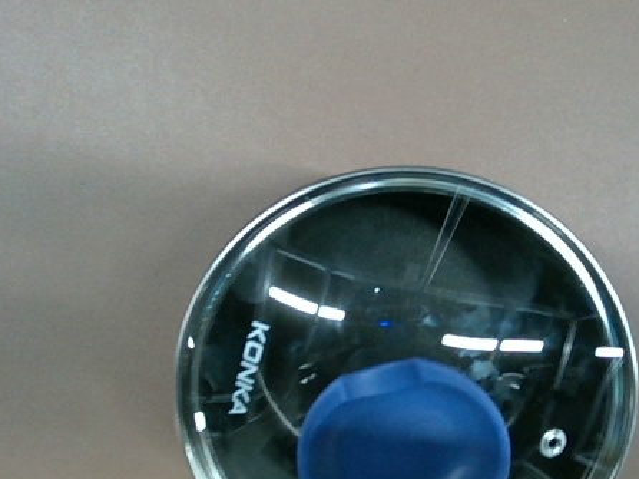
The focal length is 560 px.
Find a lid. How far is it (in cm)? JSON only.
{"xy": [373, 267], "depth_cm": 24.7}
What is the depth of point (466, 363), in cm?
24.4
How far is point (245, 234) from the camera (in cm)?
19.9
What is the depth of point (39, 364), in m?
0.29
